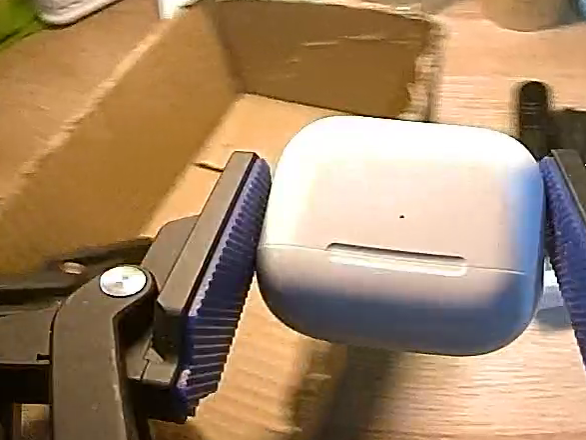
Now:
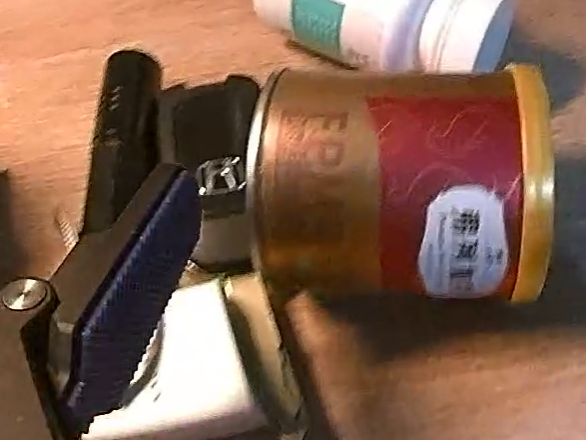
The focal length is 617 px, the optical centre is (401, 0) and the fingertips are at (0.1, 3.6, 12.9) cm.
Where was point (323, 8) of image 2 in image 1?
out of view
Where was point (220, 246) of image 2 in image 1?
out of view
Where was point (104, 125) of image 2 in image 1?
[525, 123]
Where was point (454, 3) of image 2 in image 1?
out of view
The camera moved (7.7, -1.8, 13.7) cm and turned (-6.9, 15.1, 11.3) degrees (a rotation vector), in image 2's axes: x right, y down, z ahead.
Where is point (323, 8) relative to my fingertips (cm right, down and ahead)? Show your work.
In image 1: out of view, so can't triangulate
Estimated depth ≈ 18.2 cm
Right of the camera = (x - centre x) · depth / focal length = (323 - 401) · 18.2 / 617 = -2.3 cm
Down from the camera = (y - centre y) · depth / focal length = (8 - 0) · 18.2 / 617 = 0.2 cm
From the fingertips = (right, down, depth) - fingertips = (-2.3, 0.2, 18.2) - (0.1, 3.6, 12.9) = (-2.4, -3.4, 5.3) cm
Between the fingers? no
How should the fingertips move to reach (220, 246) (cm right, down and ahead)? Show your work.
In image 1: out of view, so can't triangulate
Estimated depth ≈ 13.9 cm
Right of the camera ≈ -4.5 cm
Down from the camera ≈ 6.1 cm
From the fingertips = (right, down, depth) - fingertips = (-4.5, 6.1, 13.9) - (0.1, 3.6, 12.9) = (-4.6, 2.5, 1.0) cm
Between the fingers? no
